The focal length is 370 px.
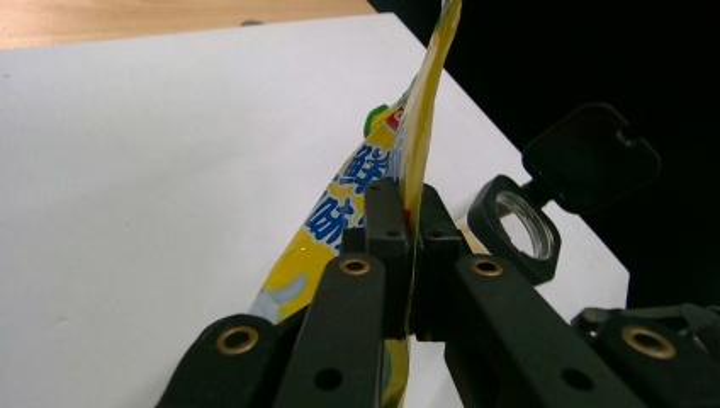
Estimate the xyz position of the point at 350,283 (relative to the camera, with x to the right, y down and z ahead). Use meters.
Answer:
(-0.001, 0.015, 0.070)

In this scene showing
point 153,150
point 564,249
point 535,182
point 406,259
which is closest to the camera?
point 406,259

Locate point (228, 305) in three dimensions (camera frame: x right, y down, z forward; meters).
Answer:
(-0.075, 0.059, 0.211)

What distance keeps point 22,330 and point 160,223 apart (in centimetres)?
7.6

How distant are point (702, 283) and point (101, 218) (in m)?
1.309

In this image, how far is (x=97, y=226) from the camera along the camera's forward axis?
196 millimetres

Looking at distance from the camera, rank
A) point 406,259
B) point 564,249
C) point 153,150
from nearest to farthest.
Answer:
point 406,259 < point 153,150 < point 564,249

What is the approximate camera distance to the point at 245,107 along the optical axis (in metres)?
0.296

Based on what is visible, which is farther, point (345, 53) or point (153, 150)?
point (345, 53)

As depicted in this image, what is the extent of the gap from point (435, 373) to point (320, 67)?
301mm

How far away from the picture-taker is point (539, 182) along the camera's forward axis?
297 mm

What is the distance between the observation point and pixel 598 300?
429 mm

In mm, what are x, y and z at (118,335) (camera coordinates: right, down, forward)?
(-116, 64, 176)

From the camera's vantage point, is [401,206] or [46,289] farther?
[46,289]

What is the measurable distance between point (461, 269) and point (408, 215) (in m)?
0.023

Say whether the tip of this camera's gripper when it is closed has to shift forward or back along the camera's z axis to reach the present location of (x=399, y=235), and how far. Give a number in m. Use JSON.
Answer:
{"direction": "back", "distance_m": 0.029}

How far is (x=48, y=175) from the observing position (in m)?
0.196

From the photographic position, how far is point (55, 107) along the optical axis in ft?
0.714

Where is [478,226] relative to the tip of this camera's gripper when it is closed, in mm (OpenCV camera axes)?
(72, 10, 140)

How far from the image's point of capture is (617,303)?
449mm

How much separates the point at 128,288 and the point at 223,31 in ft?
0.799

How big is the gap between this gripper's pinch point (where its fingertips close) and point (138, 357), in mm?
149

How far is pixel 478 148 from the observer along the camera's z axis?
46.6cm

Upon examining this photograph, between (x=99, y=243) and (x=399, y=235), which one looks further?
(x=99, y=243)

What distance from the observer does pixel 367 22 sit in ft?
1.574

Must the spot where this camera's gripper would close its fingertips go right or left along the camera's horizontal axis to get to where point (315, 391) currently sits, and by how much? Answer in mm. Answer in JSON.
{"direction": "left", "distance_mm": 16}

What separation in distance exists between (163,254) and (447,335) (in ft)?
0.586
